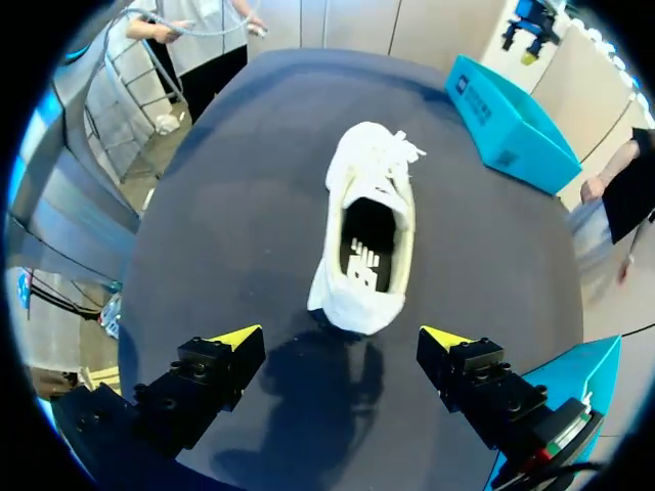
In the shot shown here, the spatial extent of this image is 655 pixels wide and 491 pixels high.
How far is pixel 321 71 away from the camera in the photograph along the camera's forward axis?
1.447 ft

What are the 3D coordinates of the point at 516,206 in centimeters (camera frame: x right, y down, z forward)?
(35.6, -9.3, 32.6)

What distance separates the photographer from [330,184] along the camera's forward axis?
0.29 metres

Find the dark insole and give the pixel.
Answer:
[363,256]

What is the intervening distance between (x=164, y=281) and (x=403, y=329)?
1.079 ft

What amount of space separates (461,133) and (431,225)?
11.40 inches

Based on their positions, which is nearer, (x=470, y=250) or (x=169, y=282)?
(x=169, y=282)

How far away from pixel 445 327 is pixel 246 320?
24.4 cm

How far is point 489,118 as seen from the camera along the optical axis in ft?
1.00

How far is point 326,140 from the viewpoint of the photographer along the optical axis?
33.0cm

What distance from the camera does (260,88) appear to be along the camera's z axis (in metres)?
0.40

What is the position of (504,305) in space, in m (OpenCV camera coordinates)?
(0.248, 0.082, 0.254)

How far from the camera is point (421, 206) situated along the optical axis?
0.978 feet

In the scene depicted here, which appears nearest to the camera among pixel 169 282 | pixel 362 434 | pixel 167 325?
pixel 362 434

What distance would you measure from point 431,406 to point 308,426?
15.1 centimetres

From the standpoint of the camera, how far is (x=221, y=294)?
0.23 m

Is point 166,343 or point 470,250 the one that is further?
point 470,250

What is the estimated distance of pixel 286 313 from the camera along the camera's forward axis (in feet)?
0.76
